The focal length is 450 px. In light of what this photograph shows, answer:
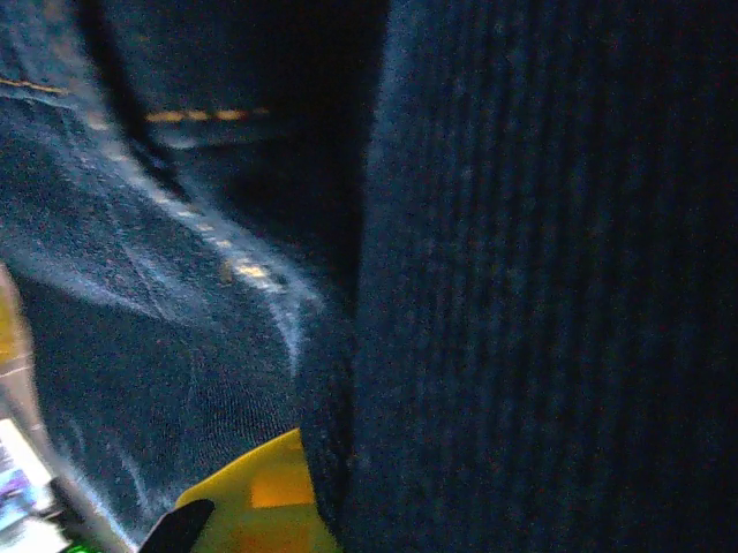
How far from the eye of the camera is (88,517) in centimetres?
41.9

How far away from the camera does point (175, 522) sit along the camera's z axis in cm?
5.7

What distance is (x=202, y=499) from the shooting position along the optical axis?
2.48 inches

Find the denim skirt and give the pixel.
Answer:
[519, 288]

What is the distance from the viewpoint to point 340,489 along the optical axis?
0.07 meters

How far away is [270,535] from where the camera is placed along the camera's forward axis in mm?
58

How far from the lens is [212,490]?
0.214 feet

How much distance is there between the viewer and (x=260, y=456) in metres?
0.07

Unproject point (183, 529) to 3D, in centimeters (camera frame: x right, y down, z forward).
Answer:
(-2.3, 3.1, 5.6)

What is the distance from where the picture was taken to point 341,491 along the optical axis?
6.6 centimetres
